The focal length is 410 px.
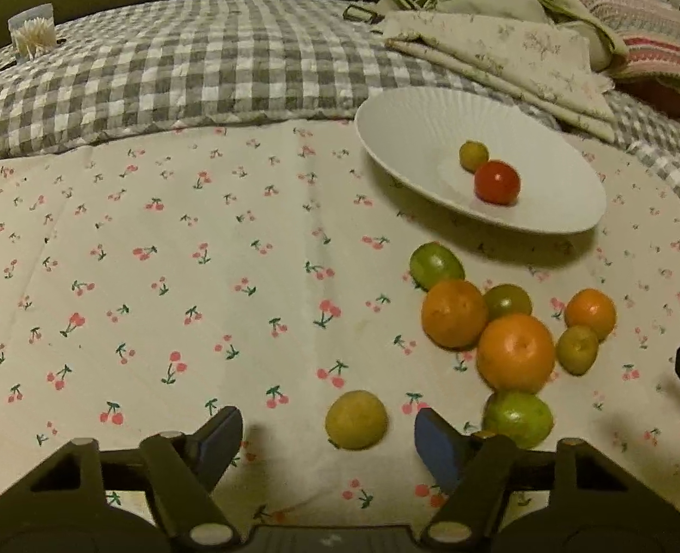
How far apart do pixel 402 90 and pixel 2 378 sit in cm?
38.9

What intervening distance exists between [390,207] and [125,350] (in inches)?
7.97

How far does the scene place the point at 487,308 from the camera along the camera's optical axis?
8.22 inches

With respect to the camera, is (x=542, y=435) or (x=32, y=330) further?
(x=32, y=330)

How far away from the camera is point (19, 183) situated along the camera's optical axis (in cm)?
29.1

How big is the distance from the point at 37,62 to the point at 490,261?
0.560 meters

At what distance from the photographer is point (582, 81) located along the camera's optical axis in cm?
43.8

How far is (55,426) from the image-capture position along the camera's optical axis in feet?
0.525

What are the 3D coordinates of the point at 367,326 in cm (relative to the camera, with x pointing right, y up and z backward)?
(1.5, -2.7, -22.0)

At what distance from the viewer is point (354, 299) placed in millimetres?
232

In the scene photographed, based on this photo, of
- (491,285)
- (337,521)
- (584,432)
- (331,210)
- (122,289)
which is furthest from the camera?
(331,210)

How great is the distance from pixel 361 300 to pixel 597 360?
0.157 meters

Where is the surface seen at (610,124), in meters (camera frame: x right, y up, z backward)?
(0.340, 0.202, -0.405)

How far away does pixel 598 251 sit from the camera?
29.1 centimetres

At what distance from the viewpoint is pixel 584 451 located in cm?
7.9

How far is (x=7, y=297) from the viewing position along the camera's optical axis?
20.8cm

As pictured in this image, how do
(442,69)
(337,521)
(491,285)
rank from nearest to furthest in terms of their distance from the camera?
(337,521) < (491,285) < (442,69)

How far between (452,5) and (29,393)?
0.737m

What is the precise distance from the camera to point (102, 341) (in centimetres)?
19.8

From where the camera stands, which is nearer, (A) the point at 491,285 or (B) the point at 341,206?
(A) the point at 491,285

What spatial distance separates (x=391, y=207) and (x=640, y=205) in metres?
0.276

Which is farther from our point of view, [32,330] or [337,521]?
[32,330]

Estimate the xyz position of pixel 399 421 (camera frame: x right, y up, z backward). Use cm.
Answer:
(2.9, -6.9, -18.4)
